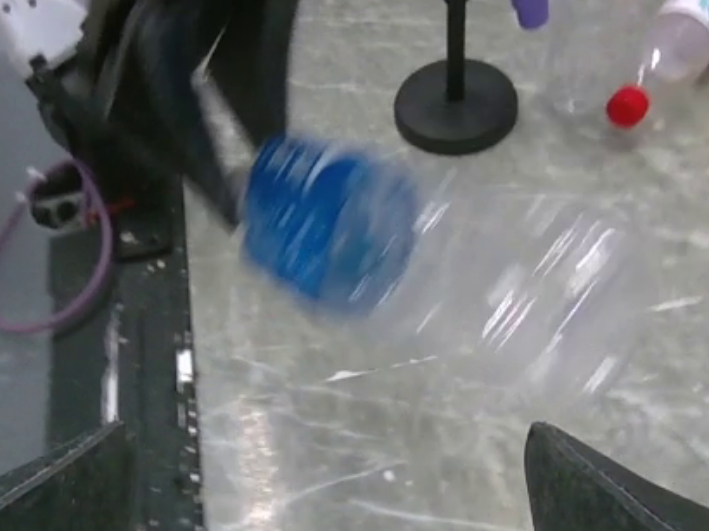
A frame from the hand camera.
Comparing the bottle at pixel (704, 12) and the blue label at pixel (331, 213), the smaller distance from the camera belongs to the blue label.
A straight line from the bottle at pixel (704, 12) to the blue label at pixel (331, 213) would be 49.0 centimeters long.
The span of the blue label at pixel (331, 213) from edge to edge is 7.7 centimeters.
